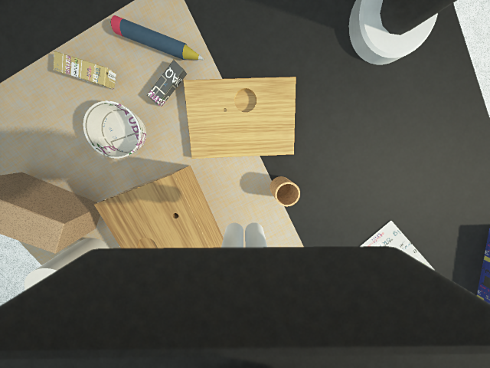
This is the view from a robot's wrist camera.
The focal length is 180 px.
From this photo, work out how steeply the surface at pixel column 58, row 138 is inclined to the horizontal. Around 0 degrees
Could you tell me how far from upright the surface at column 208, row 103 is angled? Around 90 degrees
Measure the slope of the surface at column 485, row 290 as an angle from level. Around 90 degrees
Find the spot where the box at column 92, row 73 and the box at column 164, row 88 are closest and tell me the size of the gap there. Around 4.5 centimeters
